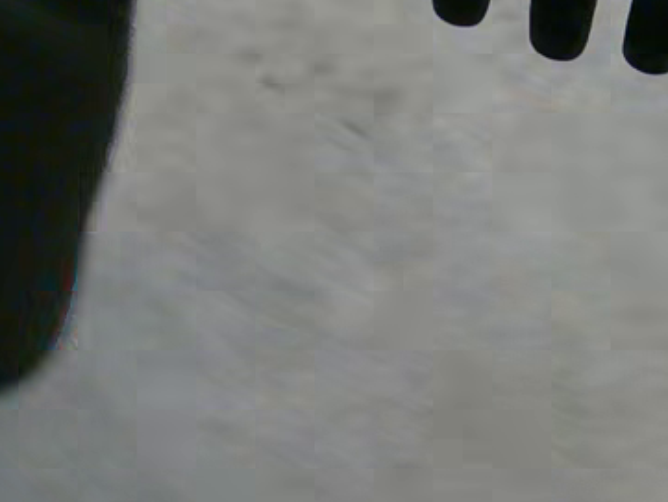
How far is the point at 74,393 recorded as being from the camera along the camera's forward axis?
0.64m

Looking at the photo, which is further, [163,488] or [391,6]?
[163,488]

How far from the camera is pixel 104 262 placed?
0.61 meters

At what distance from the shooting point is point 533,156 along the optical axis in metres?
0.59

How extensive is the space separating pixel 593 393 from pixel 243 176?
14.34 inches

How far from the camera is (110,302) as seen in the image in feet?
2.04

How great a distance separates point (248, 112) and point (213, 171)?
0.05m

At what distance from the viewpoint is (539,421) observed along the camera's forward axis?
2.134ft

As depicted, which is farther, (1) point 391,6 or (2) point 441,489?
(2) point 441,489

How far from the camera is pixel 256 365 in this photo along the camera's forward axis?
2.087 feet

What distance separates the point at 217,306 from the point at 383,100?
0.22 meters

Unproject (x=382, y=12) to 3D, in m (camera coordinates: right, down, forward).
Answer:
(0.038, -0.178, 0.563)

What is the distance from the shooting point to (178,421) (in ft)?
2.13

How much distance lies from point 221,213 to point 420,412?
245 millimetres

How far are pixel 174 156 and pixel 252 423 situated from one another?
0.24 metres

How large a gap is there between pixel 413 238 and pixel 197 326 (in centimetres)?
19.6

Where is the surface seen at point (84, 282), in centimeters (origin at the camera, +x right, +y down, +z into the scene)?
(-20.0, 2.7, 61.8)

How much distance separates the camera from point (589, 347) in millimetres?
632

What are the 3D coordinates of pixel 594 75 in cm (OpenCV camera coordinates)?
(20.8, -14.0, 57.2)

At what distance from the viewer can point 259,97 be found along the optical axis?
1.903 feet
